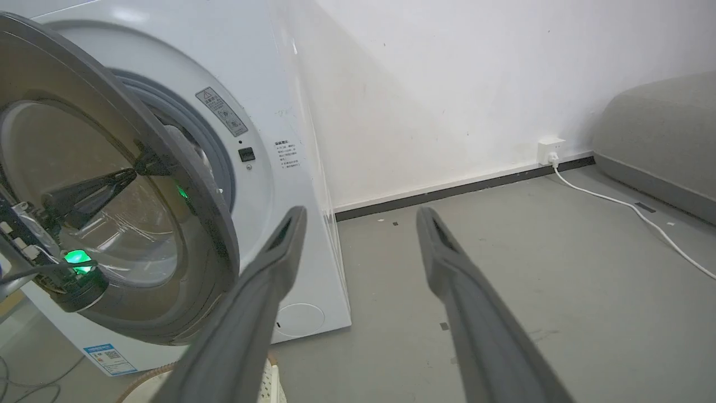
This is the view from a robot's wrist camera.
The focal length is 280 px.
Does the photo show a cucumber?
no
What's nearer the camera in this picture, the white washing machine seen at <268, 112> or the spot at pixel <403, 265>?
white washing machine seen at <268, 112>
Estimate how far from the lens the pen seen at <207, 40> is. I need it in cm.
not in this picture
